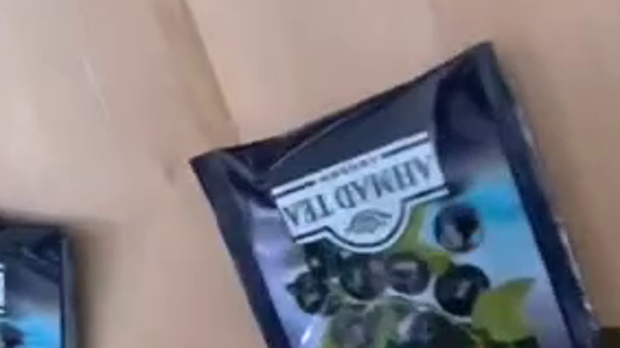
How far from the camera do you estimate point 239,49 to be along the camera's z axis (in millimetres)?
149

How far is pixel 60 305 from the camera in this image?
0.167m

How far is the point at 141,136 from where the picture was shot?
0.525 feet

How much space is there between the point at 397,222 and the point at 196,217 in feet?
0.152

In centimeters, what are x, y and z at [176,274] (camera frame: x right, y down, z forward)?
(-2.8, 2.2, 16.0)

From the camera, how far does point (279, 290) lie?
0.143m

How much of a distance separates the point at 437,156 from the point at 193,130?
0.053m

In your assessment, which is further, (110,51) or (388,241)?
(110,51)

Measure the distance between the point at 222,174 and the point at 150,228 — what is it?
2.4 centimetres

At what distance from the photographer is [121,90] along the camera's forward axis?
161 mm

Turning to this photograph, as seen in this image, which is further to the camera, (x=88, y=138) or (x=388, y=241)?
(x=88, y=138)

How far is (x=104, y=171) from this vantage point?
165mm

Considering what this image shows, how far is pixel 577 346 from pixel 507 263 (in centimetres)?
2.0

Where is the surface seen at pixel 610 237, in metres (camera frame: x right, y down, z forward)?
(0.054, 0.011, 0.120)

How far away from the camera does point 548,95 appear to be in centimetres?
12.3

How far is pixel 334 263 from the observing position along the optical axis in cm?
13.8

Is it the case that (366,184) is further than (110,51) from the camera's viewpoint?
No

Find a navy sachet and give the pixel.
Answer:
[399, 268]
